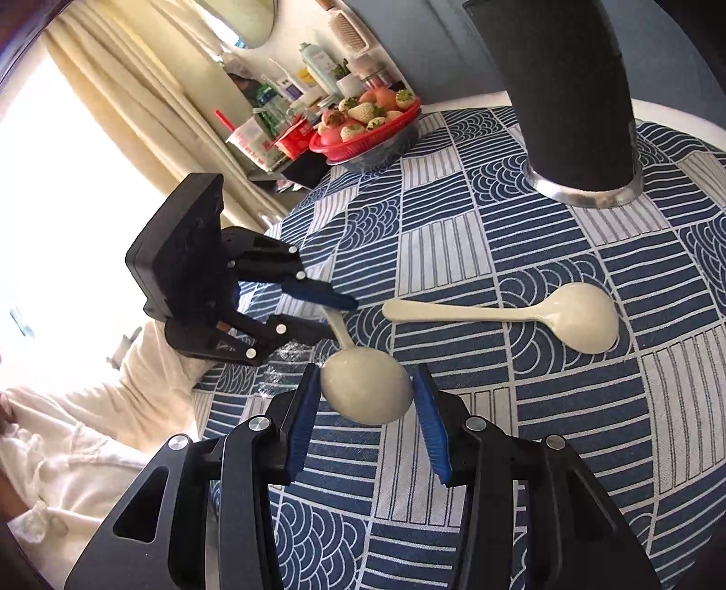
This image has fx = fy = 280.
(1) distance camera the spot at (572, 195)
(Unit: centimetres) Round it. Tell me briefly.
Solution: Approximately 15 cm.
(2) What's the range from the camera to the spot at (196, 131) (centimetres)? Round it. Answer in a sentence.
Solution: It's roughly 71 cm from the lens.
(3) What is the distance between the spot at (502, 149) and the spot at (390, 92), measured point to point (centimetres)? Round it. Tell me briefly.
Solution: Roughly 19 cm.
